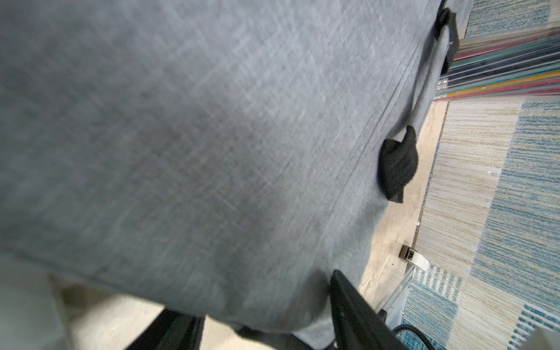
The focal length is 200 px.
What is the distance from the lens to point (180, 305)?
69mm

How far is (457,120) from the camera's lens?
1.509 feet

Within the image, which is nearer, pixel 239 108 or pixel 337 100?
pixel 239 108

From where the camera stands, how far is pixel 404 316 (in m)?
0.554

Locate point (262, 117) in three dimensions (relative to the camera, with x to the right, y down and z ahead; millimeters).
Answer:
(-3, -16, 64)

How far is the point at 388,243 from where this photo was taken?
0.333 metres

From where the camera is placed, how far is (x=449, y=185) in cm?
47.3

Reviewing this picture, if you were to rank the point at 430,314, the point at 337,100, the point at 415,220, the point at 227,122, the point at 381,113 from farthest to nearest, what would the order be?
the point at 430,314 → the point at 415,220 → the point at 381,113 → the point at 337,100 → the point at 227,122

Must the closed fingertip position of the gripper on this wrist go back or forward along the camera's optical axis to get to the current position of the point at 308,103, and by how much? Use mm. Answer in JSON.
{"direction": "back", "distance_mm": 22}

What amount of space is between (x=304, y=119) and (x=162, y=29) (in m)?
0.049

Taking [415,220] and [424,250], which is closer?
[415,220]

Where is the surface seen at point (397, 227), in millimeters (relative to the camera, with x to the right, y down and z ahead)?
(226, 96, 350)

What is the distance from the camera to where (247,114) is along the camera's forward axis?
6.1cm

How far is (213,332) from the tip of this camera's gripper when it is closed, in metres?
0.068

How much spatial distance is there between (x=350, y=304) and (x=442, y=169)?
56.4cm

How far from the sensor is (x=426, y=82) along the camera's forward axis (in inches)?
6.81

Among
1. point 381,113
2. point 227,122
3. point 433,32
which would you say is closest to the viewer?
point 227,122

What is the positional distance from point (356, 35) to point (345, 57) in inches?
0.47

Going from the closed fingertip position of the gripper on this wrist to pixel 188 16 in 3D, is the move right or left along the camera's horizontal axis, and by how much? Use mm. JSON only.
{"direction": "left", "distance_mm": 22}

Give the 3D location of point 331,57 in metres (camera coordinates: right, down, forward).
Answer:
(0.023, -0.041, 0.076)

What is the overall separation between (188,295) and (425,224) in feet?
2.050

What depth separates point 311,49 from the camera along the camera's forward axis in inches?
2.72

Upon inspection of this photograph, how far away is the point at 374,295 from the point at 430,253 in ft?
0.922

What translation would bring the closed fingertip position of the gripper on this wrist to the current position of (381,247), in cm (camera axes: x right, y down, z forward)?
(17.3, 6.5, 21.6)

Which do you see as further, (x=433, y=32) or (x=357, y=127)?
(x=433, y=32)

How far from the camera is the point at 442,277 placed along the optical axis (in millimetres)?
489

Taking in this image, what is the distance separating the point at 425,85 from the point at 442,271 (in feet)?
1.739
